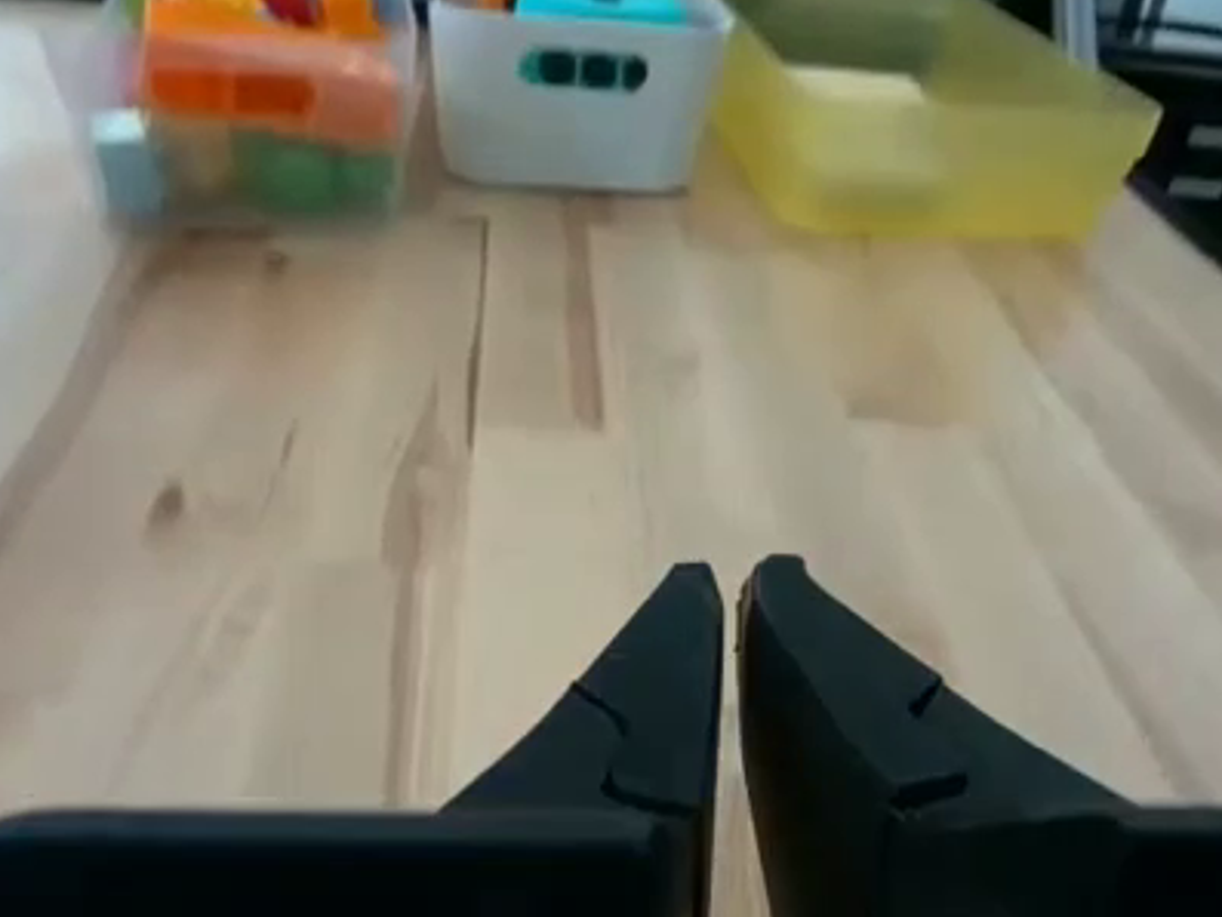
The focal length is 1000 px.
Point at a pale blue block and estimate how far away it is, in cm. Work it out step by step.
Pixel: (121, 143)
Edge pixels: (117, 112), (142, 217)
Span in pixels = √((142 − 117)² + (217 − 112)²) = 108 px
True span ≈ 4.2 cm
Distance from the camera = focal length × true span / span in pixels = 1000 × 4.2 / 108 = 38.9 cm
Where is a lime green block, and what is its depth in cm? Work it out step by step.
Pixel: (287, 170)
Edge pixels: (238, 173), (333, 173)
Span in pixels = 333 − 238 = 95 px
True span ≈ 3.8 cm
Distance from the camera = focal length × true span / span in pixels = 1000 × 3.8 / 95 = 40.0 cm
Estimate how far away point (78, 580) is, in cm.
25.6
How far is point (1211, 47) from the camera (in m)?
0.790
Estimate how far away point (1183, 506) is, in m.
0.336
